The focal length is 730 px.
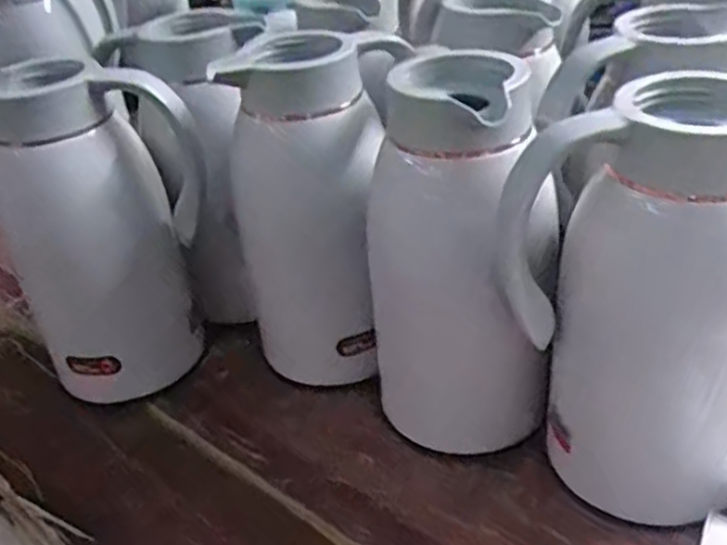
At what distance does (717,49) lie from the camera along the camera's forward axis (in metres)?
0.503

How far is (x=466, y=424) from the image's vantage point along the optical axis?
546mm

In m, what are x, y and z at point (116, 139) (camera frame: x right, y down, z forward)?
(-0.193, -0.104, 0.573)

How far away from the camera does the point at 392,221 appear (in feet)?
1.643

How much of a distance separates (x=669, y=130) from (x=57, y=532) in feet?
1.624

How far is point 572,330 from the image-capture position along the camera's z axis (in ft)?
1.554

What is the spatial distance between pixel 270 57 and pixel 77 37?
52.6 cm

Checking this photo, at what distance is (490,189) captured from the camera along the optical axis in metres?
0.455

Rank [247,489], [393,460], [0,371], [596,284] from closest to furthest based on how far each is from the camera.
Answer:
[596,284] < [247,489] < [393,460] < [0,371]

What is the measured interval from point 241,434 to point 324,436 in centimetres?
7.0

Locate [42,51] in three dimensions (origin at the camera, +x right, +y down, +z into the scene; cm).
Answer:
(-39.2, -27.0, 89.4)

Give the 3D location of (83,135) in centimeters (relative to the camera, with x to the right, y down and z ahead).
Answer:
(-21.1, -10.3, 55.3)

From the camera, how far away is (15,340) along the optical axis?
2.462 ft

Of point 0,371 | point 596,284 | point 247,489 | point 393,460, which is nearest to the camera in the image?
point 596,284

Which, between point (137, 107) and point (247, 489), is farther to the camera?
point (137, 107)

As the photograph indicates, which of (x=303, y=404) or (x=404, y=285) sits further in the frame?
(x=303, y=404)

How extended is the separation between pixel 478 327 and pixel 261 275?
7.51 inches

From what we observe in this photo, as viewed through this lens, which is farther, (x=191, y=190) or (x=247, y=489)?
(x=191, y=190)

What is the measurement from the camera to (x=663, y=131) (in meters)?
0.384

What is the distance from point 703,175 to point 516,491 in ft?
0.834

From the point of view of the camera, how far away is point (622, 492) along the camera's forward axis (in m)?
0.480

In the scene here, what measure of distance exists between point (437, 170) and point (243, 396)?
0.291 m

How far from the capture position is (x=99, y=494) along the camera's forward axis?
0.614 metres
